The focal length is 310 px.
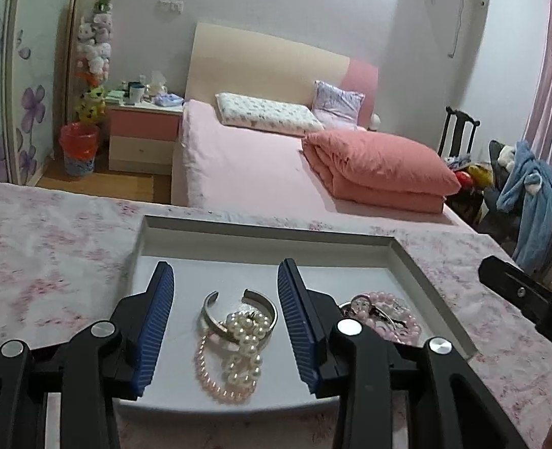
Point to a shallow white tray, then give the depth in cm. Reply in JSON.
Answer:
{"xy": [410, 261], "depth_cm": 38.1}

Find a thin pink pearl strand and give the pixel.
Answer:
(214, 386)

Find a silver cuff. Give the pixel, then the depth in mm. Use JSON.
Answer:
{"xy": [214, 312], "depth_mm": 272}

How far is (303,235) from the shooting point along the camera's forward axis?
1.216 feet

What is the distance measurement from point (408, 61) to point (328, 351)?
292.7 cm

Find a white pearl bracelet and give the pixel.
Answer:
(245, 340)

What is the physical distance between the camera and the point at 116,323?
3.05 inches

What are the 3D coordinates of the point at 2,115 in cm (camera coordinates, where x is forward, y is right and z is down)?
(96.0, -123.5, -47.0)

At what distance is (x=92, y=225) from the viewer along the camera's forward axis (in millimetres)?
315

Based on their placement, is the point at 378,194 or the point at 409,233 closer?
the point at 409,233

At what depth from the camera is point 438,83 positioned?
255.0 cm

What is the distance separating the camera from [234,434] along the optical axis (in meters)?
0.183

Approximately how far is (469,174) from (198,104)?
2.088 m

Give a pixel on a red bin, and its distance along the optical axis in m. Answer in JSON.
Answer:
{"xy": [80, 149], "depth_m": 1.570}

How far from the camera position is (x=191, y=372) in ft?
0.704

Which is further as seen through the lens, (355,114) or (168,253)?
(355,114)

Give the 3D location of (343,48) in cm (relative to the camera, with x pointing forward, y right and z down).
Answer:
(213.2, 57.4, -133.2)

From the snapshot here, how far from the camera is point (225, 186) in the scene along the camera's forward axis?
1.150 m

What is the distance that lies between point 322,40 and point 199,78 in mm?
985

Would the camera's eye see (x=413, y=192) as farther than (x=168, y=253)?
Yes

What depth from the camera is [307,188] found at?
132.1 cm

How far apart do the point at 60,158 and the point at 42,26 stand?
949mm

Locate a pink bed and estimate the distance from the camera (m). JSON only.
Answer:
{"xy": [253, 165], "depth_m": 1.367}
